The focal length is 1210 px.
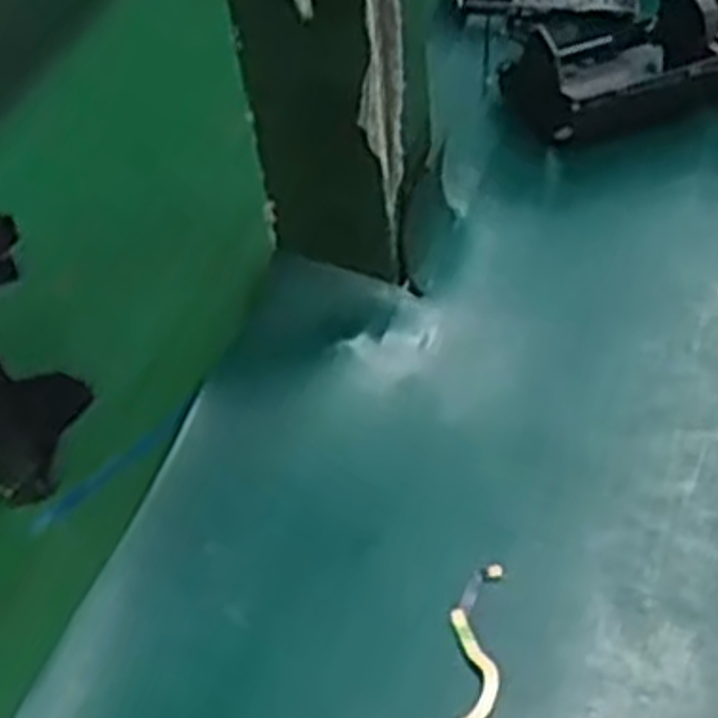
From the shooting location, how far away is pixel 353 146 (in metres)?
0.337

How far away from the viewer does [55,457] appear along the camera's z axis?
0.359m

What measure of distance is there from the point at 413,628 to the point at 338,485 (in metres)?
0.048

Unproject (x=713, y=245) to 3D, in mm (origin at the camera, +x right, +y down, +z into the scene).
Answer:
(117, -38, 393)

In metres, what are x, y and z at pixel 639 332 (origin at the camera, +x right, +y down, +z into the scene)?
(0.087, -0.008, 0.372)

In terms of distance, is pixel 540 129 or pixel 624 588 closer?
pixel 624 588

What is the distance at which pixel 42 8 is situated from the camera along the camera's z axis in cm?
56.8

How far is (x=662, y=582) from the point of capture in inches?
12.20

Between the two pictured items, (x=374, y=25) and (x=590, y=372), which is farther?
(x=590, y=372)

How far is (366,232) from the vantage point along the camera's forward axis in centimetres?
36.0

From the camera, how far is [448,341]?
367 mm

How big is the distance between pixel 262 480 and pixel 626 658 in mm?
110

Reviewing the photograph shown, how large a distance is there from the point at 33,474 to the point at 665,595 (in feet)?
0.570

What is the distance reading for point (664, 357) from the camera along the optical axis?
364 millimetres

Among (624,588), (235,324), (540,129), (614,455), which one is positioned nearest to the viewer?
(624,588)

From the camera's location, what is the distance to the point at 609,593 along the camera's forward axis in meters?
0.308

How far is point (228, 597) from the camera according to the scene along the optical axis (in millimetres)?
315

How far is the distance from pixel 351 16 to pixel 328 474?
0.122 metres

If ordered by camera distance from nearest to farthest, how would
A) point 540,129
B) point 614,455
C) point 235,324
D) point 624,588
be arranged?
1. point 624,588
2. point 614,455
3. point 235,324
4. point 540,129

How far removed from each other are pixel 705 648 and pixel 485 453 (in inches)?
3.22

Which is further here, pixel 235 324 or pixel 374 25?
pixel 235 324

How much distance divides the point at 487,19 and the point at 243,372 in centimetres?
20.5

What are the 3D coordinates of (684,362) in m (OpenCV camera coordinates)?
(0.099, 0.001, 0.361)
